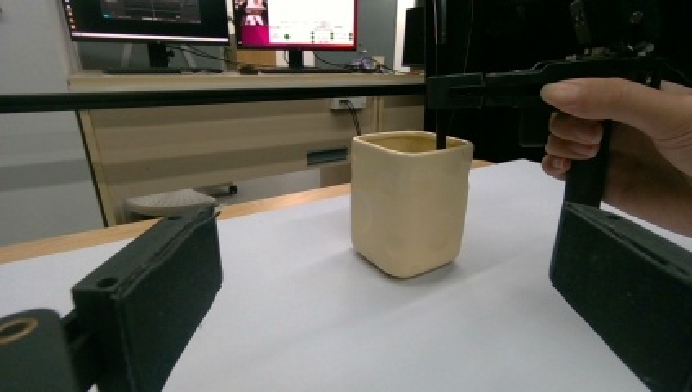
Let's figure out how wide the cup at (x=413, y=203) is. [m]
0.097m.
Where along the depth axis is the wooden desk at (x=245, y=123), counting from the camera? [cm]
140.7cm.
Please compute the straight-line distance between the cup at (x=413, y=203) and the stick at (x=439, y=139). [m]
0.062m.
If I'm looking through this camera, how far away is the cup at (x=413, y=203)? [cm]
26.7cm.
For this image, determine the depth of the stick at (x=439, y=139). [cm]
29.0cm.
